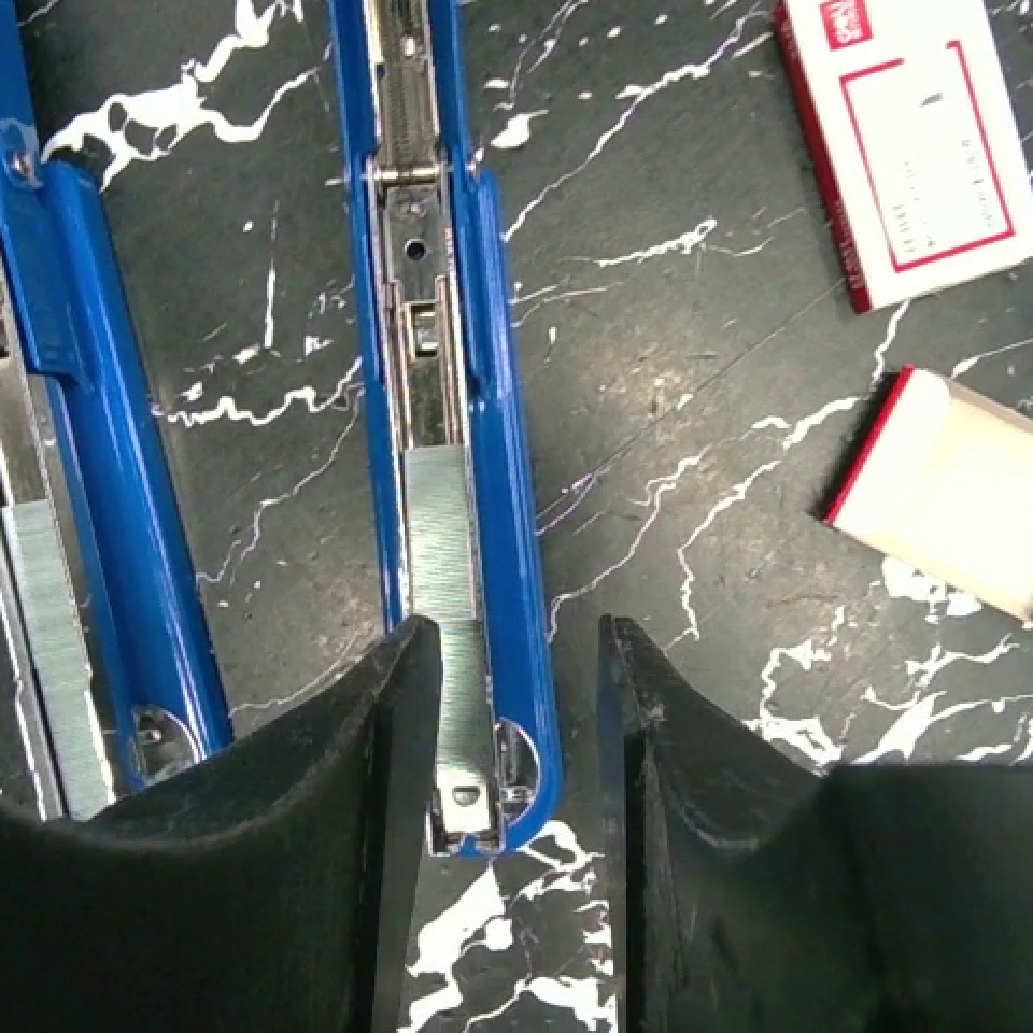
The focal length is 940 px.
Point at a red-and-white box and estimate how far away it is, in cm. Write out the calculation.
Location: (913, 140)
Edge pixels: (813, 159), (1010, 104)
Span in pixels = sqrt((1010 - 813)^2 + (159 - 104)^2) = 205 px
Real span ≈ 4.2 cm
Depth = focal length * real span / span in pixels = 940 * 4.2 / 205 = 19.3 cm
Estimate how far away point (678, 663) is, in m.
0.215
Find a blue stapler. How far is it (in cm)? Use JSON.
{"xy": [500, 442], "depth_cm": 20.0}
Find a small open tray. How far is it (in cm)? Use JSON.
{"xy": [984, 485], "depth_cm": 20.8}
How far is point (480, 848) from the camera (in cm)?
18.8
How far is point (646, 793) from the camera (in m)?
0.083
